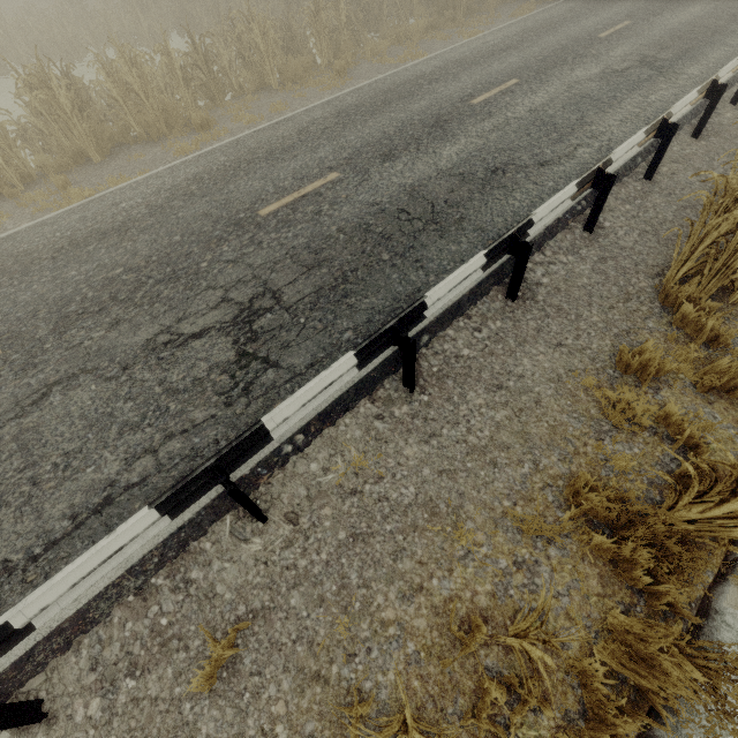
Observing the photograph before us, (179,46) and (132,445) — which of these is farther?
(179,46)

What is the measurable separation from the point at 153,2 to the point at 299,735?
25967mm

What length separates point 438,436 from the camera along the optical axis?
12.8 feet

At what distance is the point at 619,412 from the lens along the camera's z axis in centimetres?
385

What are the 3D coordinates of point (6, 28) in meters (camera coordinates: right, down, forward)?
(-15.36, -14.44, 15.63)

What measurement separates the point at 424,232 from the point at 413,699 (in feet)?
17.9

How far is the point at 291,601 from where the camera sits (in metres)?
3.10

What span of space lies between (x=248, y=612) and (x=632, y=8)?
19.0 m

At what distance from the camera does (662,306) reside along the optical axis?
470 centimetres

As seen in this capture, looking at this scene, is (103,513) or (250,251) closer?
(103,513)

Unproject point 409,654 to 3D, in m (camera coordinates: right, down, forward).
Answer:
(0.31, 2.19, 2.83)

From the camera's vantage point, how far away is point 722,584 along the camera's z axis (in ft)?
10.3

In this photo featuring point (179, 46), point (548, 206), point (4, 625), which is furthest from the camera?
point (179, 46)

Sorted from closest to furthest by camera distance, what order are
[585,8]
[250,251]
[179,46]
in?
[250,251] → [585,8] → [179,46]

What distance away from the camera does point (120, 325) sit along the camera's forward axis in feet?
16.2

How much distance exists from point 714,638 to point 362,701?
9.56ft

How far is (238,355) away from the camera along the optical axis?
177 inches

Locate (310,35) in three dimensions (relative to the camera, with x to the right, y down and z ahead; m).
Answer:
(-1.79, -10.26, 11.34)

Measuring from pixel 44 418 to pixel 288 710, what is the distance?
390 cm

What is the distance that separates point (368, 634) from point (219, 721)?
3.94 feet

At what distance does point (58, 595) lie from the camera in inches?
99.3

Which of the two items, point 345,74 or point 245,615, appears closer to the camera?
point 245,615

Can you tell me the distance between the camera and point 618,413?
12.2 ft
